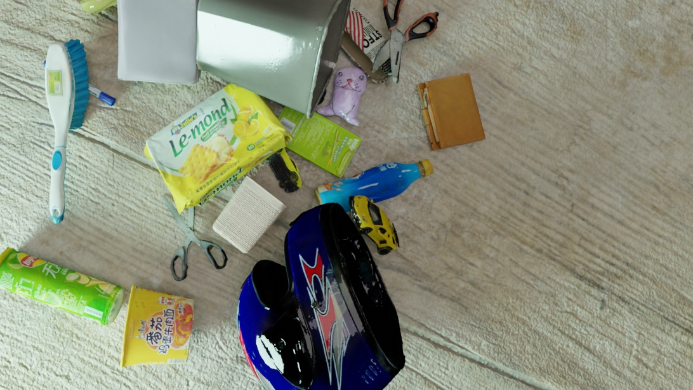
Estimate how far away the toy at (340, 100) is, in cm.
108.4
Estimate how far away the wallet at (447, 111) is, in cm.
109.8
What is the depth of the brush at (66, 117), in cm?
101.8
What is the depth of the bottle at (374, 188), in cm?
106.2
